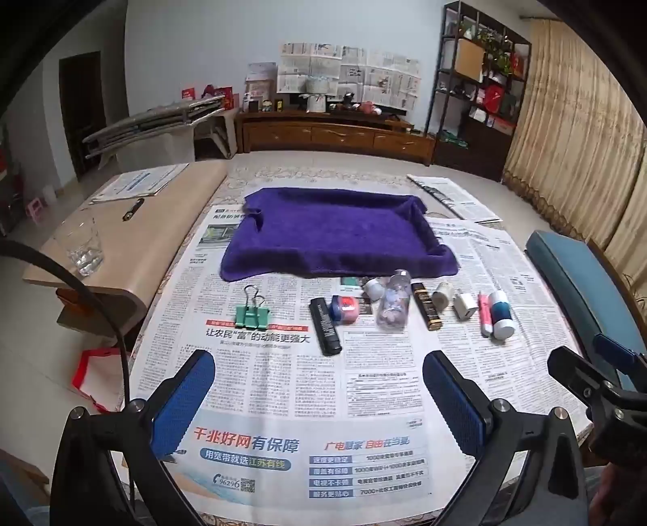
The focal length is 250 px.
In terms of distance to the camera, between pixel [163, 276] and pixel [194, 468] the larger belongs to pixel [163, 276].
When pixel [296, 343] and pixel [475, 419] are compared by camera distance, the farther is pixel [296, 343].
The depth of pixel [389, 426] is 9 inches.
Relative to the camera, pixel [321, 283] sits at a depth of 14 inches.
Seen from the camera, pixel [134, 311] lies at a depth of 12 inches.
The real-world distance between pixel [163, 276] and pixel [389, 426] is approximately 15 inches.
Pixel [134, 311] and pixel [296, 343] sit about 10 inches from each other.
